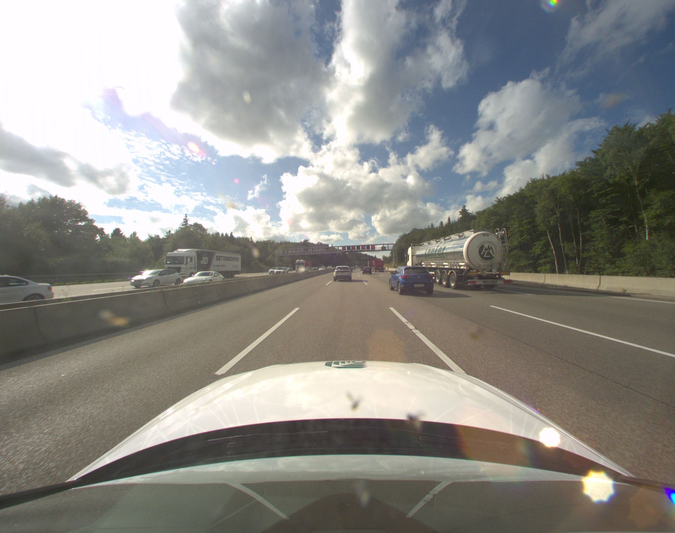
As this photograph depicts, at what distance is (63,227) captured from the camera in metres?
39.5

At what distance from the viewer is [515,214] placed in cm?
5016

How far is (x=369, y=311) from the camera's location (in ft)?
28.2

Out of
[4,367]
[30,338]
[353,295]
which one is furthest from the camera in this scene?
[353,295]

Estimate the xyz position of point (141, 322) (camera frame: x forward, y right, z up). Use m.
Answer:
(7.29, -5.80, -1.65)

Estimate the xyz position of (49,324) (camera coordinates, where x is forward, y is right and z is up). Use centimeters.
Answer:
(531, -616, -123)

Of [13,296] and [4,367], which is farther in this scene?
[13,296]

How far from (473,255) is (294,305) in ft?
32.9

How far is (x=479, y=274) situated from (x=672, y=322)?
7.04m

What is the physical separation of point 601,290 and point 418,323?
12.9m

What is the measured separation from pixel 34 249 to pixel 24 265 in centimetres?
342

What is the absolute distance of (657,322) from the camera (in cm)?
637

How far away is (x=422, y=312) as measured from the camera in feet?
26.7

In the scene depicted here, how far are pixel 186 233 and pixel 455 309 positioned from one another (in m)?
62.5

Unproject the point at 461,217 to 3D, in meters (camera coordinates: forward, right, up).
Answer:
(72.61, 34.21, 13.44)

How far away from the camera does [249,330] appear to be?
617 cm

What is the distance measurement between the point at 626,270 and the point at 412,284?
36.5 m

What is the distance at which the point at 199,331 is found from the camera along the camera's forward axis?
6.18m

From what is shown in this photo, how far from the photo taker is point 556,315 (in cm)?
751

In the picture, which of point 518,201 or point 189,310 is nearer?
point 189,310

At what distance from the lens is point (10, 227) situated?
28334 mm

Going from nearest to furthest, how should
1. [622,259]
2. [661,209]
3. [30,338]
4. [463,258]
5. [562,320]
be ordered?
[30,338]
[562,320]
[463,258]
[661,209]
[622,259]

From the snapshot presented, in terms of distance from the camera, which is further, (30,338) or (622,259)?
(622,259)
